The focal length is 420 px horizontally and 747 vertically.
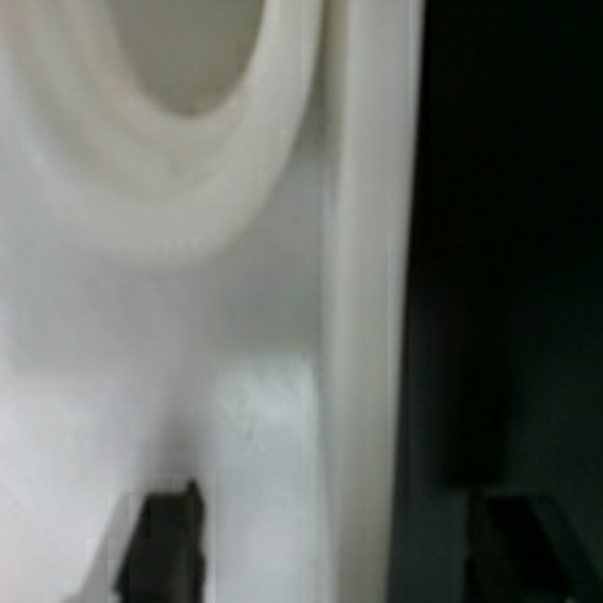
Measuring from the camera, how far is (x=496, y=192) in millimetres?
84

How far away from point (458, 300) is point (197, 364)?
0.055 metres

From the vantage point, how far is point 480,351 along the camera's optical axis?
91 millimetres

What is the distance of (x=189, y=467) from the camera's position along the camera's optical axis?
9.5cm

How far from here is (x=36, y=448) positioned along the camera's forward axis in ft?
0.303

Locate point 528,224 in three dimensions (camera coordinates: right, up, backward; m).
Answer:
(0.045, 0.008, -0.085)

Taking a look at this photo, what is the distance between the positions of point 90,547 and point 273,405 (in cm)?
4.7

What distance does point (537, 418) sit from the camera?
9.6 centimetres

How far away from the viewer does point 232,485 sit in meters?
0.096

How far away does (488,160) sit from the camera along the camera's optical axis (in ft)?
0.271

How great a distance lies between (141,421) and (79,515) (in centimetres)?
2.1

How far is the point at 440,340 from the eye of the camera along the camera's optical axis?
8.8 centimetres

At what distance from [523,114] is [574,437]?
0.149 ft

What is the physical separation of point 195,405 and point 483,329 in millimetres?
62

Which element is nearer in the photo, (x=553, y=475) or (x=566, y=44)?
(x=566, y=44)

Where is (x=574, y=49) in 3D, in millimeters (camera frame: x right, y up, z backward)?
(50, 26, -78)

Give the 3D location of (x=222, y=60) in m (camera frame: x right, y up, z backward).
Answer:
(-0.015, 0.024, -0.077)

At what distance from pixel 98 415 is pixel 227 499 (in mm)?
29

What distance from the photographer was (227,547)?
0.100m
